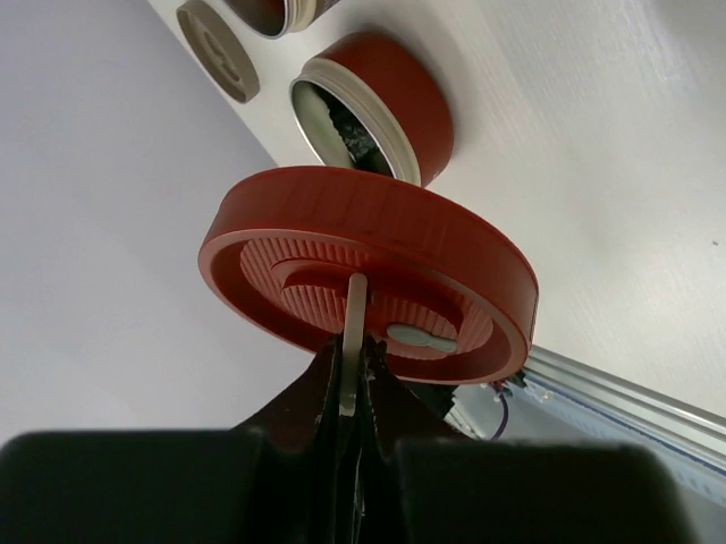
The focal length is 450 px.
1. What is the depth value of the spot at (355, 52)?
10.4 inches from the camera.
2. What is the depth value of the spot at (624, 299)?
11.0 inches from the camera.
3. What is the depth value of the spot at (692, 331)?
10.0 inches from the camera.
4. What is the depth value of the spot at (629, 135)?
7.7 inches from the camera.
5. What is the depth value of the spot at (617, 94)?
7.3 inches from the camera.
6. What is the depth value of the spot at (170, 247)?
28.0 inches from the camera.
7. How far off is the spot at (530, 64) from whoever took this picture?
About 8.2 inches from the camera.
